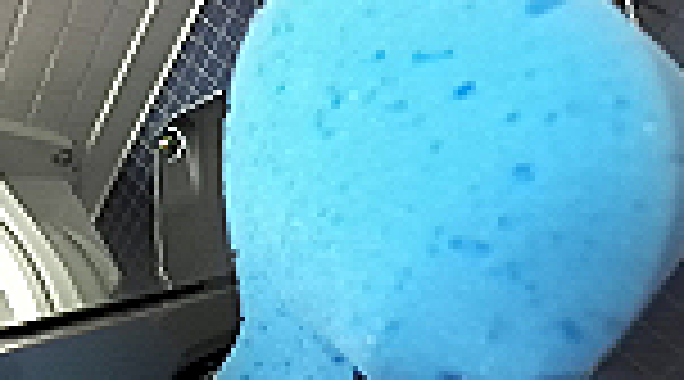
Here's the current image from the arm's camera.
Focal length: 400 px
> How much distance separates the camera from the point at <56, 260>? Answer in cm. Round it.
64
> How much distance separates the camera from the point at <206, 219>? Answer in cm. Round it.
57
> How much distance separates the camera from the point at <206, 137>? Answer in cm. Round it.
59
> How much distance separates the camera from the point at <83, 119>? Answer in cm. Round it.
90
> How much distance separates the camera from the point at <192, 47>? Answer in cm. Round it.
97
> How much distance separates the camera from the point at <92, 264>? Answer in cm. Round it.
74
